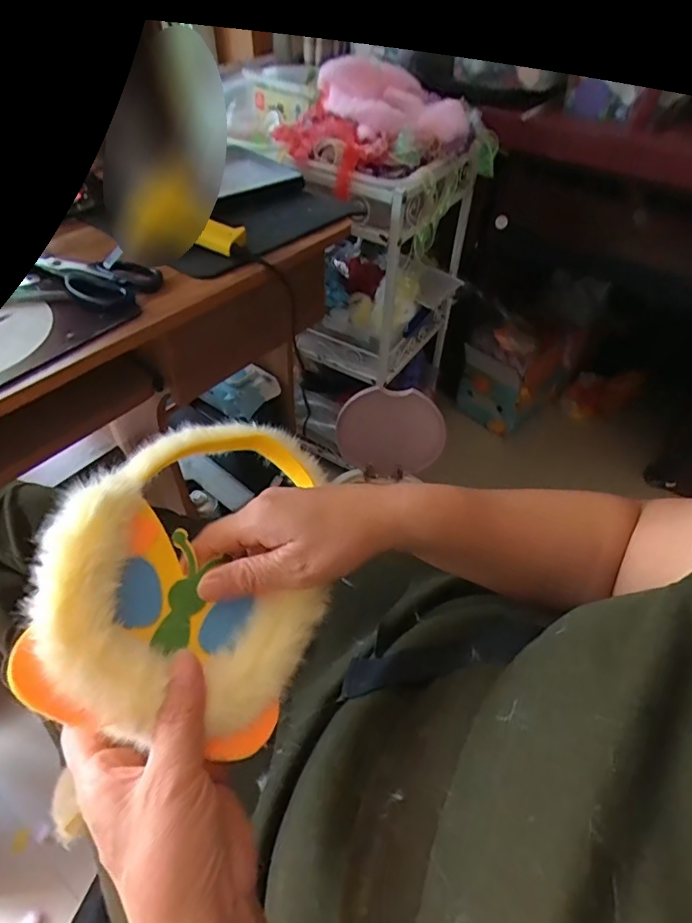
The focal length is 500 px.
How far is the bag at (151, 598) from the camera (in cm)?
30.9
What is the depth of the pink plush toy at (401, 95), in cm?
82.7
